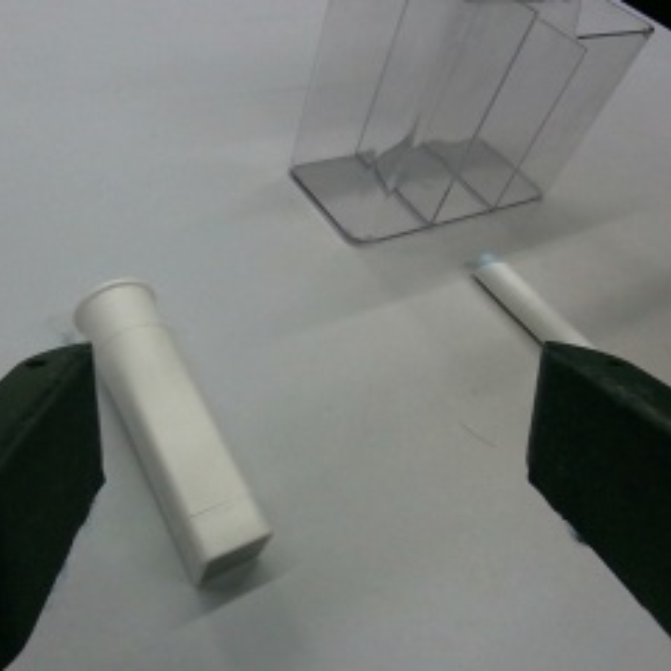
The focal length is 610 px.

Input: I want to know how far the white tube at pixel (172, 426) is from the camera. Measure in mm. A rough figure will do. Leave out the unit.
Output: 163
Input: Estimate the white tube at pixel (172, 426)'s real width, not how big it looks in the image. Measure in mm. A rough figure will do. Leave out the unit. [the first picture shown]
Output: 22
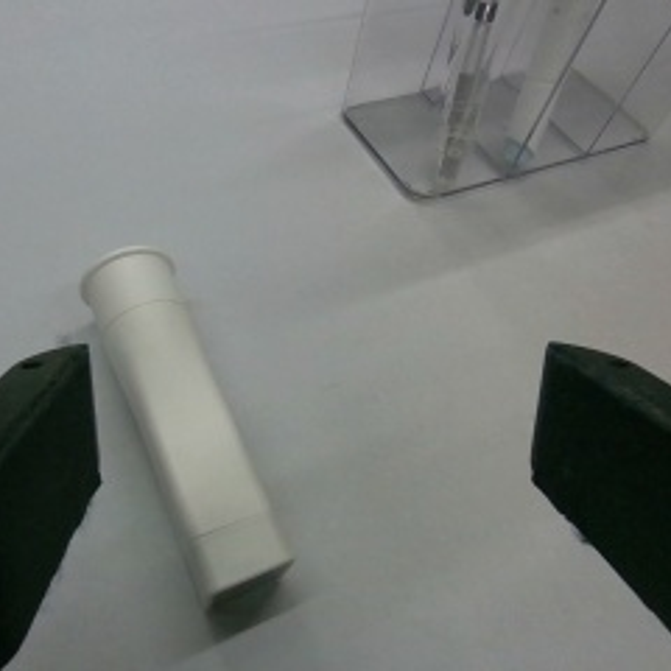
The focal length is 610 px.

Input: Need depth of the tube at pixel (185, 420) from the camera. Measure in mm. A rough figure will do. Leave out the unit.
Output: 139
